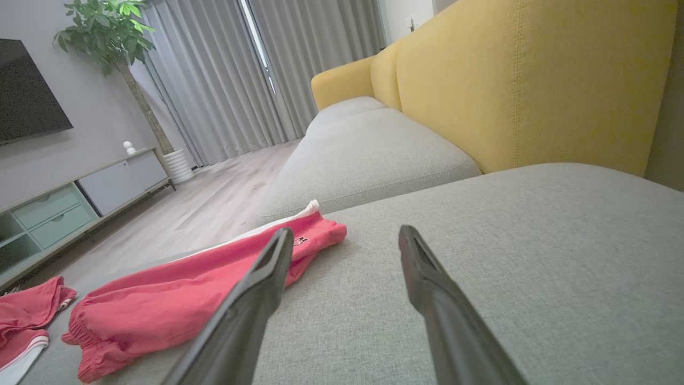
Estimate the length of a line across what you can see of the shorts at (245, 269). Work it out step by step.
Real span ≈ 30.6 cm
Edge pixels: (71, 344), (345, 227)
Apparent span = sqrt((345 - 71)^2 + (344 - 227)^2) = 298 px
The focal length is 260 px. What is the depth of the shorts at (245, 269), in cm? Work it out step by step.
Distance = focal length * real span / apparent span = 260 * 30.6 / 298 = 26.7 cm
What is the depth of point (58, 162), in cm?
201.6
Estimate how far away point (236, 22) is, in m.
3.034
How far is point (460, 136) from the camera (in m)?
0.692
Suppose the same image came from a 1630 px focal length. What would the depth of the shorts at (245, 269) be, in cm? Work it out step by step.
Distance = focal length * real span / apparent span = 1630 * 30.6 / 298 = 167.4 cm
